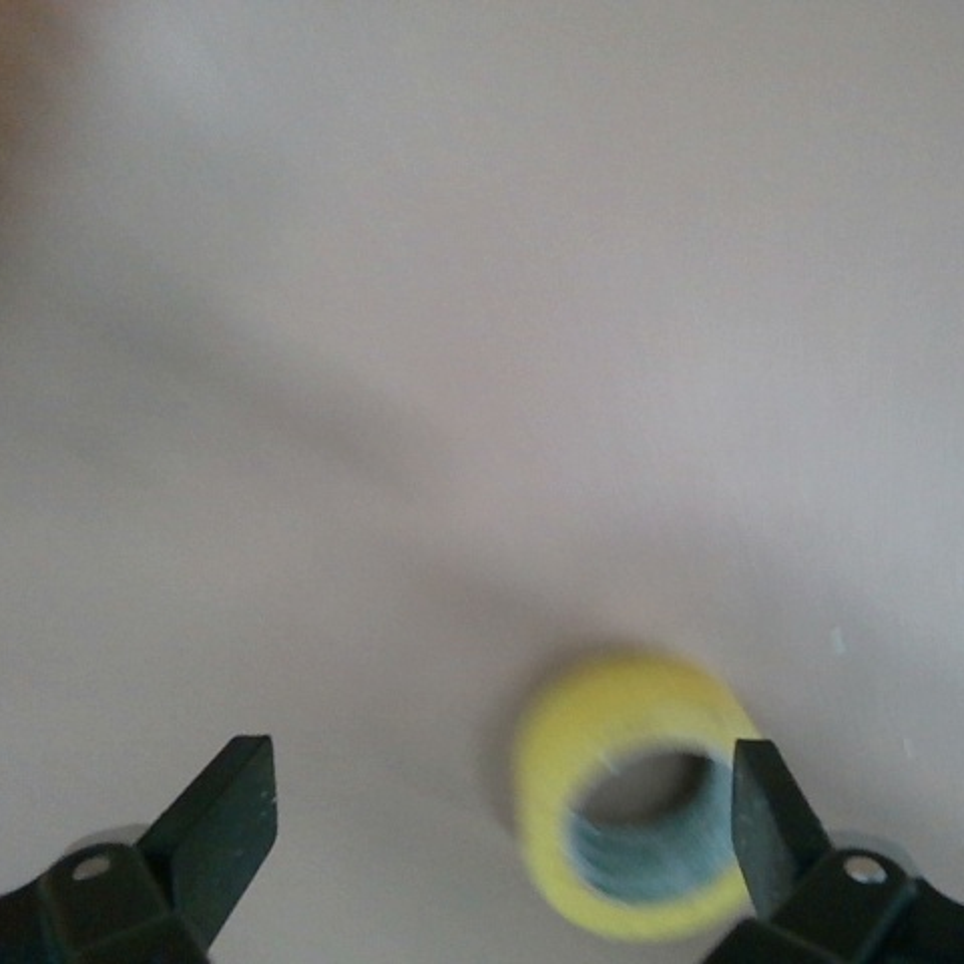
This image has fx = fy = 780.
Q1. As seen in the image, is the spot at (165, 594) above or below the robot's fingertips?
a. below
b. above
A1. b

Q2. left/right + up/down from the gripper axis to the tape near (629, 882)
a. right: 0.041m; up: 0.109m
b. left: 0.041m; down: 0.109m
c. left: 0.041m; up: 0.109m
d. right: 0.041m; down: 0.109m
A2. d

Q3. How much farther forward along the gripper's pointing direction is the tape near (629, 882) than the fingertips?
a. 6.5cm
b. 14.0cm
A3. b

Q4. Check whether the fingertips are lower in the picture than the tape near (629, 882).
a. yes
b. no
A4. b

